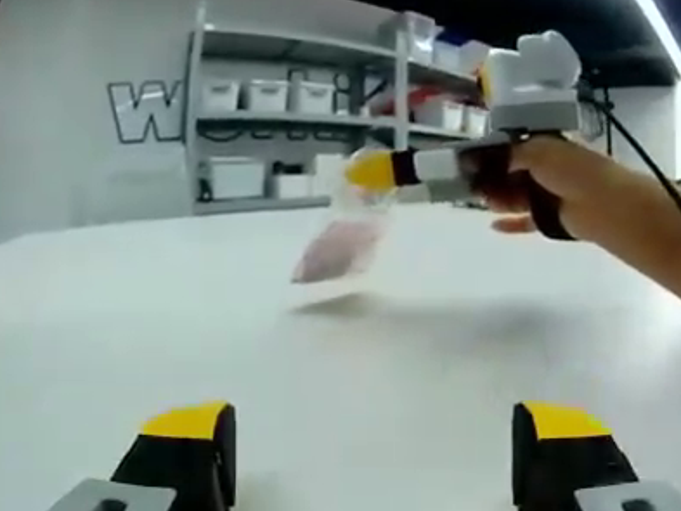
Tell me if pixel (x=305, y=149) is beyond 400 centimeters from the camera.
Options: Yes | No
No
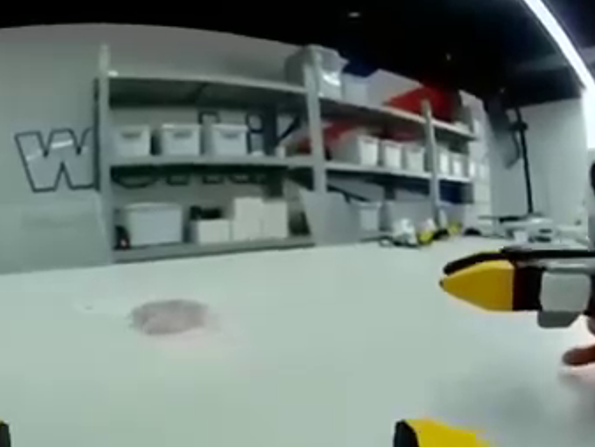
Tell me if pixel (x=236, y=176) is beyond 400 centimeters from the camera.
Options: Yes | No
No
